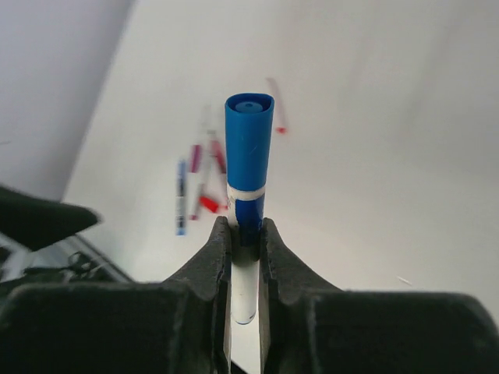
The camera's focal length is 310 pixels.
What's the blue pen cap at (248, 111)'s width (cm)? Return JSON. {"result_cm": 1.5}
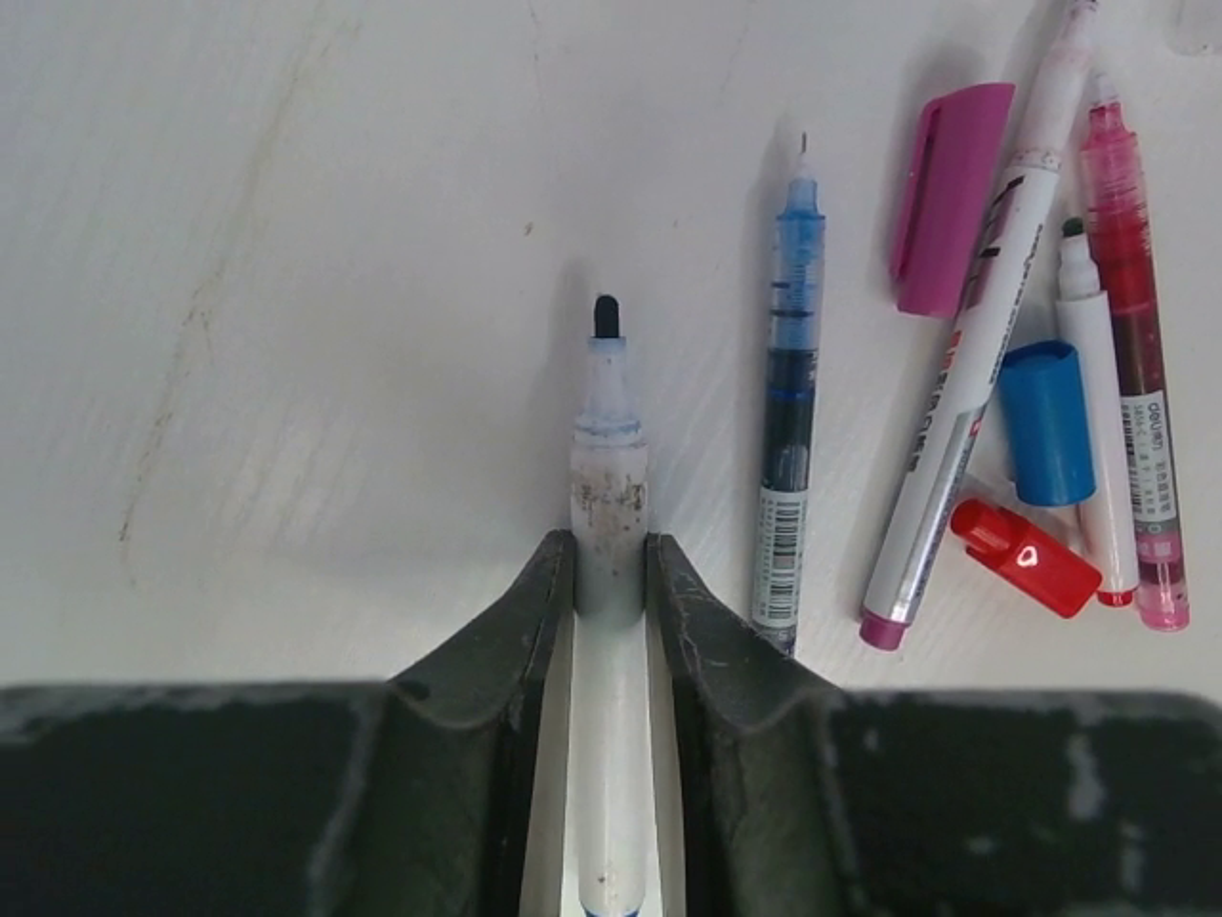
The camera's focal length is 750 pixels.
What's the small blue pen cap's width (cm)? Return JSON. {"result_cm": 1.4}
